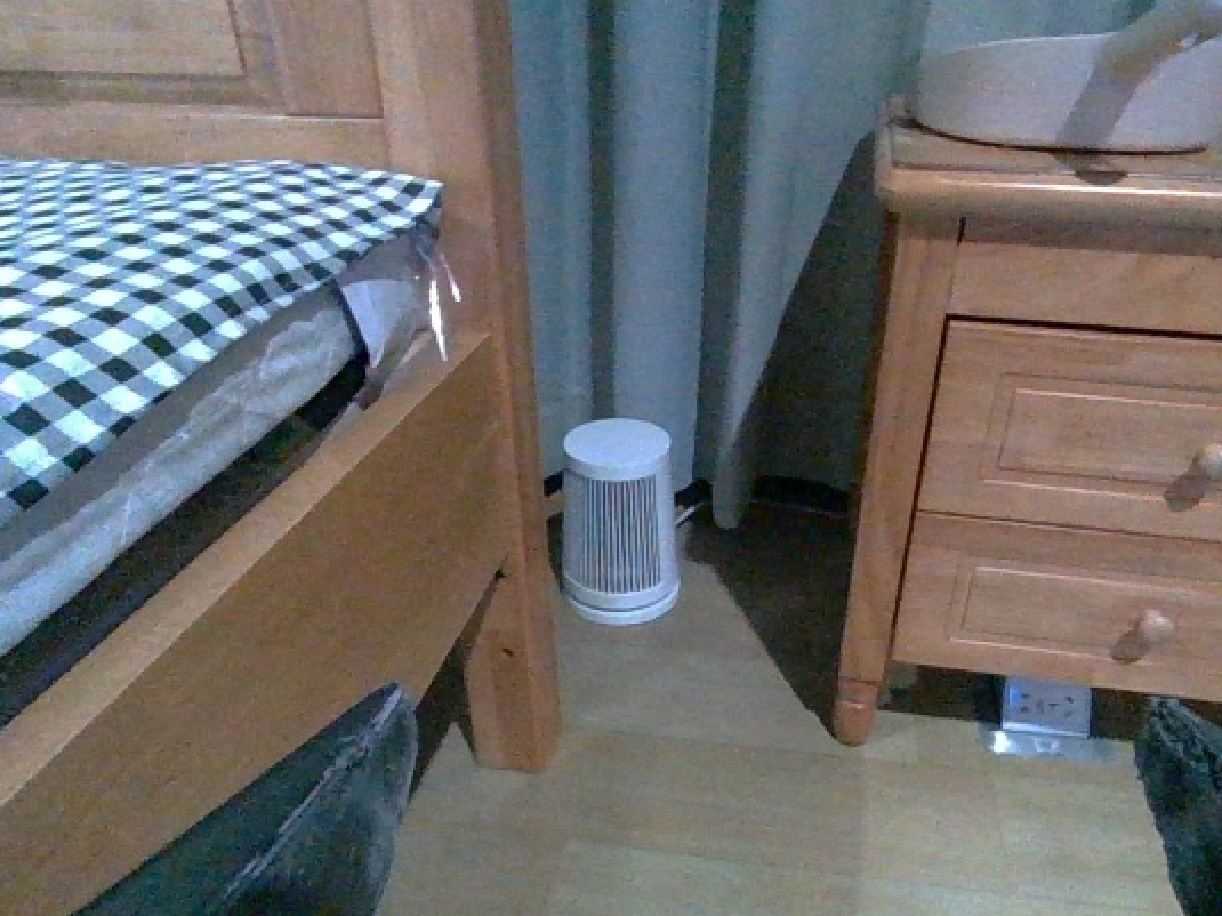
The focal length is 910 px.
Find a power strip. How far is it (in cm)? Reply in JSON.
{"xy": [1042, 709], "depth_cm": 79.6}
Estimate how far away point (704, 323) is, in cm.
93.4
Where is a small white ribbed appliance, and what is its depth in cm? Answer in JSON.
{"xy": [617, 517], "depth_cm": 94.1}
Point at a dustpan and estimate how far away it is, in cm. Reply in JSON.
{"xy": [1086, 74], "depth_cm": 58.7}
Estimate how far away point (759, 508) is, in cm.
114.3
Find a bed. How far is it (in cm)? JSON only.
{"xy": [170, 270], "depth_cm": 32.4}
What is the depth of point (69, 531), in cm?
28.1
